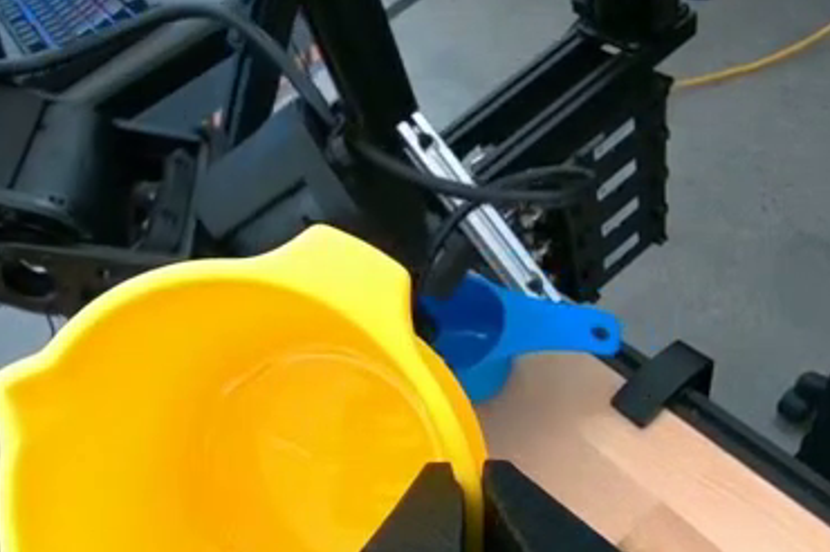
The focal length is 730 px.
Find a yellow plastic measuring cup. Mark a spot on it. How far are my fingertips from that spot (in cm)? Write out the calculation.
Where the fingertips would meet: at (472, 506), depth ≈ 11.0 cm
Yellow plastic measuring cup: at (232, 409), depth ≈ 14.1 cm
Ahead = object depth - fingertip depth = 14.1 - 11.0 = 3.1 cm
Right of the fingertips ≈ -4.4 cm
Down from the fingertips ≈ -1.3 cm
Total distance = sqrt(ahead^2 + right^2 + down^2) = sqrt(3.1^2 + (-4.4)^2 + (-1.3)^2) = 5.5 cm
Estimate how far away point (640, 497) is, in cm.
38.9
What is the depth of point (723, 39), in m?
1.71
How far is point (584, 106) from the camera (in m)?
0.55
